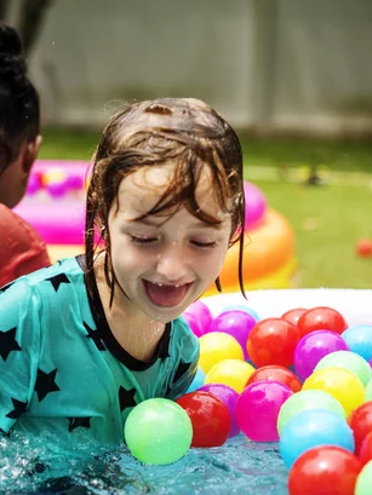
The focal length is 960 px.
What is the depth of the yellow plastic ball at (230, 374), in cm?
260.0
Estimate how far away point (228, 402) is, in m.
2.373
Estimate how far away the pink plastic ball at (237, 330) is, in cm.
299.0
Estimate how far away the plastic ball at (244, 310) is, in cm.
316.4
